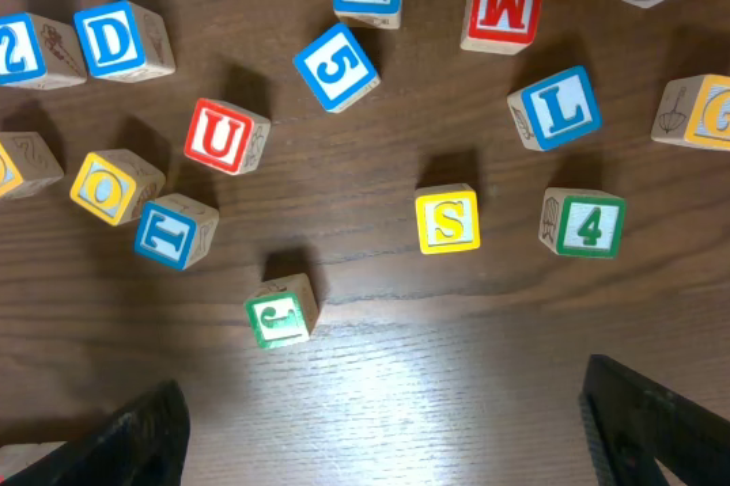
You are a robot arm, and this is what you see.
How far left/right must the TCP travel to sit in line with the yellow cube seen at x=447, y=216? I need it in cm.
That's 3.8 cm right.
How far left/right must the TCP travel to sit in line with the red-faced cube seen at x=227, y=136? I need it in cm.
That's 7.2 cm left.
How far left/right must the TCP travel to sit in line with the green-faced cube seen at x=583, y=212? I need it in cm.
That's 10.3 cm right.
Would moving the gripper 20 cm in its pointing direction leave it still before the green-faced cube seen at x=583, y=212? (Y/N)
N.
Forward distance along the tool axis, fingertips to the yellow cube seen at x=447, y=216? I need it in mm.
Approximately 134 mm.
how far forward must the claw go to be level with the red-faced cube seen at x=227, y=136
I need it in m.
Around 0.149 m forward.
